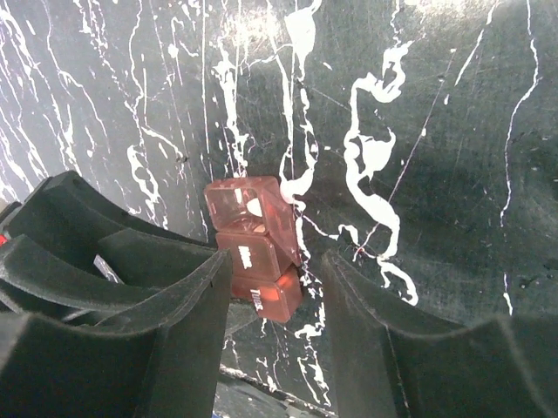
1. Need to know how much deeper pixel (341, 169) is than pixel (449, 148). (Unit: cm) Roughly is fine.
3 cm
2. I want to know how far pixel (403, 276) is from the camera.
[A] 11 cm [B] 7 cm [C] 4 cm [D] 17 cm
[D] 17 cm
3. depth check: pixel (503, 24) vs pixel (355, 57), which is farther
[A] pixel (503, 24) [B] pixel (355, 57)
[B] pixel (355, 57)
